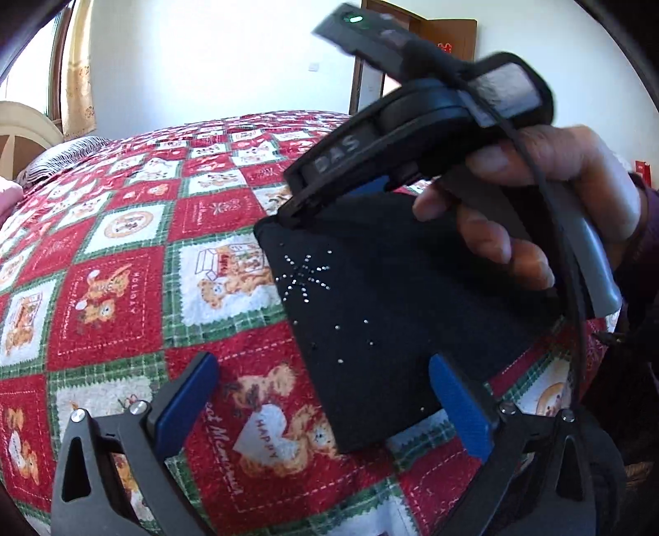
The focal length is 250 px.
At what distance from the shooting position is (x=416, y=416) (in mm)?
98

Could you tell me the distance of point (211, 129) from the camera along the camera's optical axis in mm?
665

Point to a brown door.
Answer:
(445, 37)

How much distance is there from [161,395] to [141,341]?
5.4cm

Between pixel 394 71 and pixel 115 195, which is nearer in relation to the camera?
pixel 394 71

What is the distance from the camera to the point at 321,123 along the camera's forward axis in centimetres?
79.4

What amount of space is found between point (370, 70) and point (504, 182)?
4664 mm

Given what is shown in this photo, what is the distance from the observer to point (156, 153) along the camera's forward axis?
410 millimetres

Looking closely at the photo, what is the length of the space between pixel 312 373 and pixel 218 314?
0.06m

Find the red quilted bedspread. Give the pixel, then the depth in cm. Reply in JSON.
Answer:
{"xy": [123, 297], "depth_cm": 12.2}

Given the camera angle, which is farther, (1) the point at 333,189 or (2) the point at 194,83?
(2) the point at 194,83

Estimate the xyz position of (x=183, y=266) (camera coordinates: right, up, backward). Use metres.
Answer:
(-0.092, 0.010, -0.150)

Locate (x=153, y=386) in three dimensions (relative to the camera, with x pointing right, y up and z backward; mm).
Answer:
(-80, -50, -93)

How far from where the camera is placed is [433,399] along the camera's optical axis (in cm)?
10.3

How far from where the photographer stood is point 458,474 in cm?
8.5

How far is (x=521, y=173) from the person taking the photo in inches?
2.49

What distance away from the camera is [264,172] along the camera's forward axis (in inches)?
12.17

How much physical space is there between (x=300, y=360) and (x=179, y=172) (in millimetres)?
347

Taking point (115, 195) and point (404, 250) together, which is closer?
point (404, 250)
